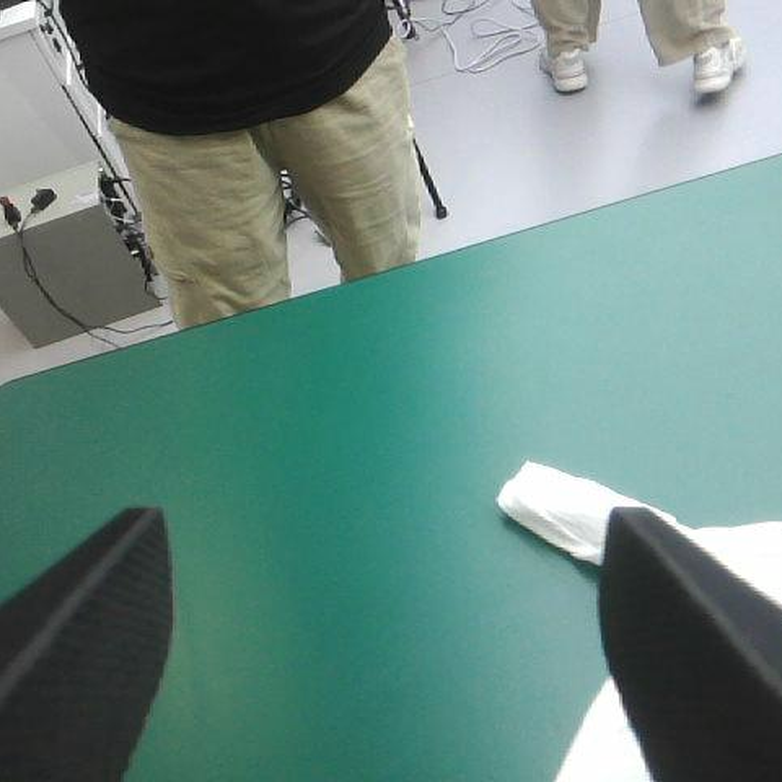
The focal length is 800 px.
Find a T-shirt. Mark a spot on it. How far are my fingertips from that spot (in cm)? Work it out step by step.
Where the fingertips would meet: at (393, 562), depth ≈ 12.0 cm
T-shirt: at (173, 65), depth ≈ 81.6 cm
Forward = object depth - fingertip depth = 81.6 - 12.0 = 69.6 cm
Right of the fingertips ≈ -21.2 cm
Down from the fingertips ≈ -31.9 cm
Straight-line distance = √(forward² + right² + down²) = √(69.6² + (-21.2)² + (-31.9)²) = 79.4 cm
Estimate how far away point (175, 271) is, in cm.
100.4
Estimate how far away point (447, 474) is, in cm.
57.1
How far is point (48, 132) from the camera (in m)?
2.02
